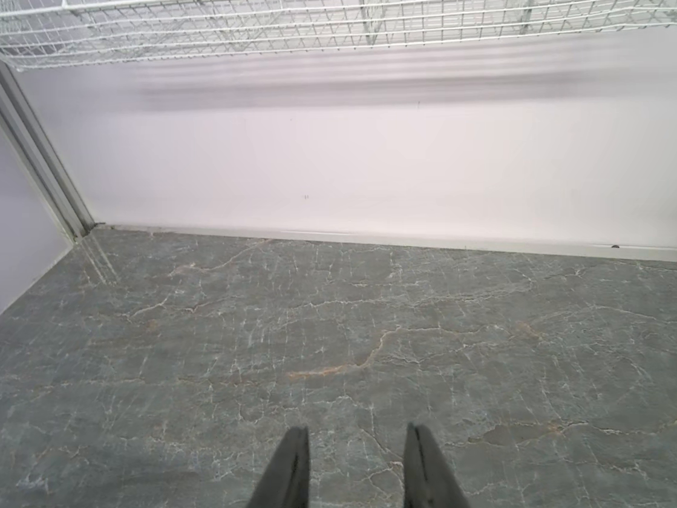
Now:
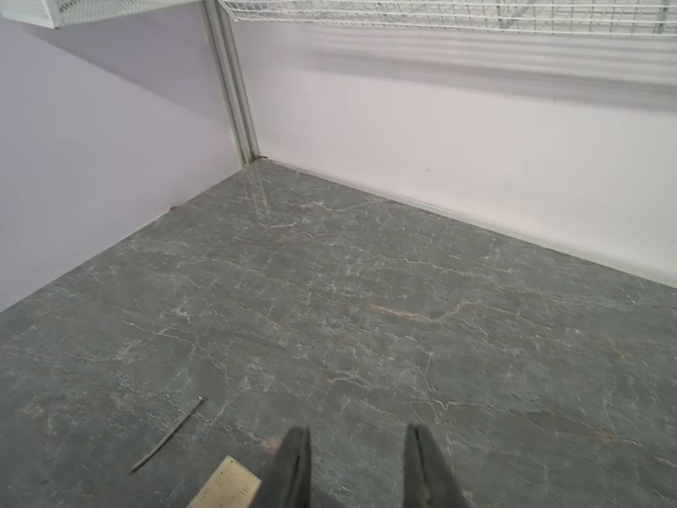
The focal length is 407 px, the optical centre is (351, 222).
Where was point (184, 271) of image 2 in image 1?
[23, 416]
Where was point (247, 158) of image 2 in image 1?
[78, 230]
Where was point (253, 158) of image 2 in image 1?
[86, 228]
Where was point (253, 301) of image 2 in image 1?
[138, 424]
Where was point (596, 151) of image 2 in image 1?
[463, 146]
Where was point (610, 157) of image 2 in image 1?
[477, 149]
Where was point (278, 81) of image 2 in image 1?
[99, 131]
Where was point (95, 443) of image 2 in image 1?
out of view
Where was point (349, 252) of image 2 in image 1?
[244, 316]
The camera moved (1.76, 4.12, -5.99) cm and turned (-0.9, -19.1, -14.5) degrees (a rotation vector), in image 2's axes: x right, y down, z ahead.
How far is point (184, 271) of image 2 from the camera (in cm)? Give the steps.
In image 1: (23, 416)
Lens distortion: small, but non-square pixels can throw off triangulation
Depth ~ 55.0 cm
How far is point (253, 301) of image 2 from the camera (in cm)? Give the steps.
In image 1: (138, 424)
Lens distortion: small, but non-square pixels can throw off triangulation
Depth ~ 49.1 cm
